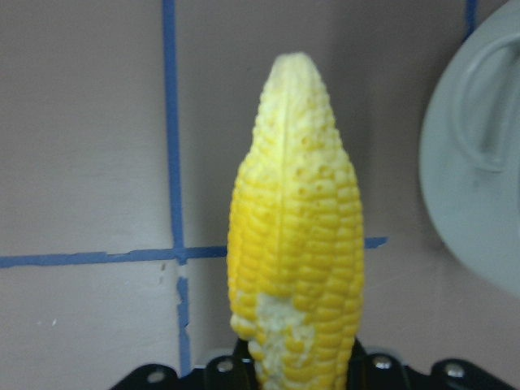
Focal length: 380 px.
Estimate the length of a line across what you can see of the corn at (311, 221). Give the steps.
True span ≈ 4.3 cm
Endpoints: (230, 221), (361, 221)
Span in the image = 361 − 230 = 131 px
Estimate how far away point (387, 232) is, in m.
0.34
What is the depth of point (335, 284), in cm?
11.3
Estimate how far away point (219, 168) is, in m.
0.32
